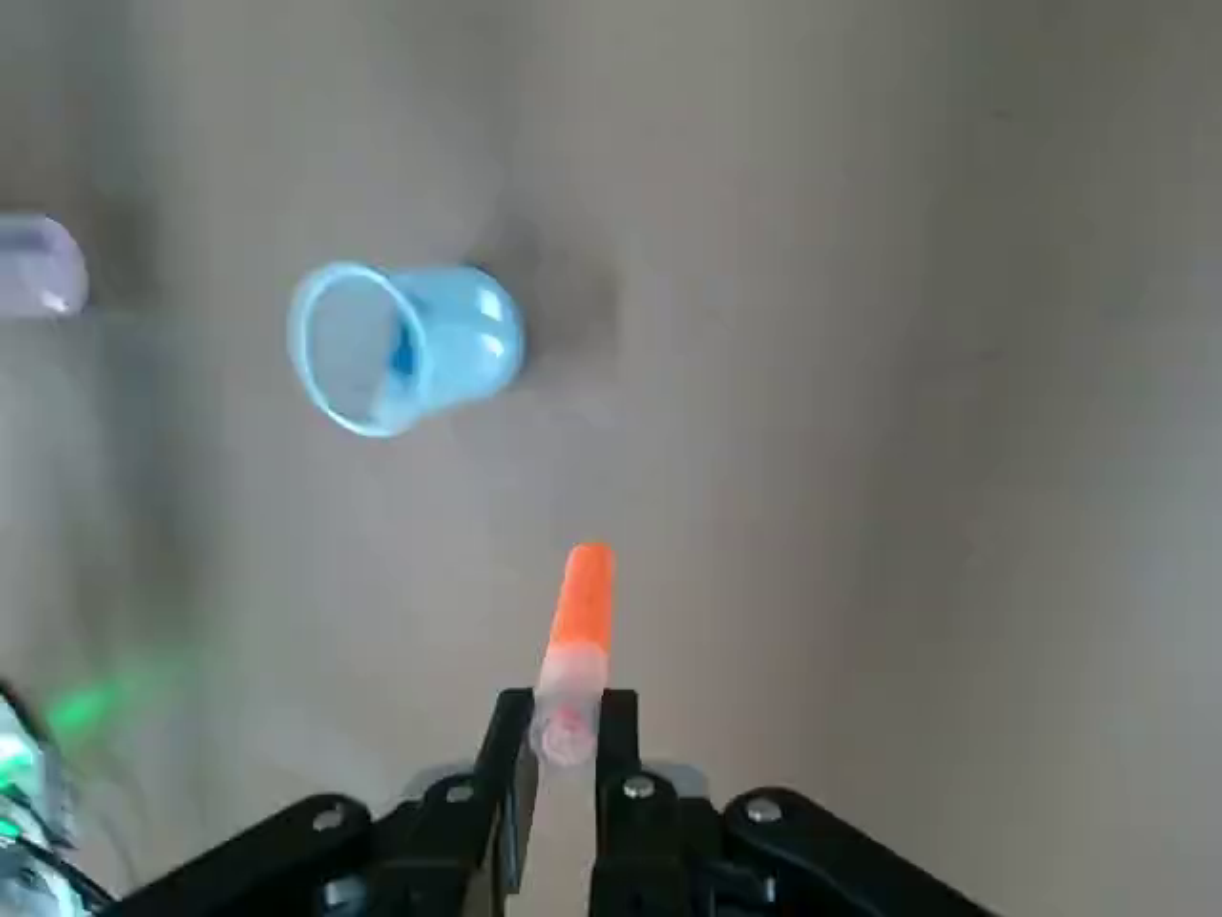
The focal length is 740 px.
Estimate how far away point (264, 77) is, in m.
0.487
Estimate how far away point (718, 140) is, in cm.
37.9
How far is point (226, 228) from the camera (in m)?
0.535
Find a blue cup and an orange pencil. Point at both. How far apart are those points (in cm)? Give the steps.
Blue cup: at (388, 348), depth ≈ 41.4 cm
Orange pencil: at (575, 669), depth ≈ 16.2 cm
Gap across the image ≈ 16.0 cm
Depth gap = 41.4 − 16.2 = 25.2 cm
Total distance = √(gap across the image² + depth gap²) = √(16.0² + 25.2²) = 29.9 cm
